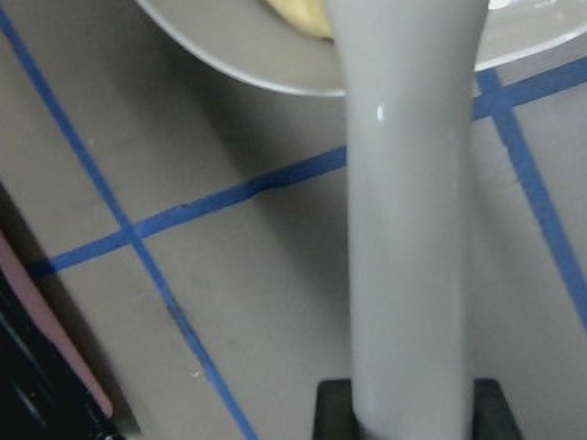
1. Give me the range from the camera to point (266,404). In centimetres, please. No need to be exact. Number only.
46
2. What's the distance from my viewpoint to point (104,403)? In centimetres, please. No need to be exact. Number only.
52
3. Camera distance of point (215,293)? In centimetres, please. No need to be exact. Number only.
43
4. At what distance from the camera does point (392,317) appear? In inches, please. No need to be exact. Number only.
5
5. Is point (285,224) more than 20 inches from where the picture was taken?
No.
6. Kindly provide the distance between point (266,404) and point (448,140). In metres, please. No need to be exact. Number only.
0.36
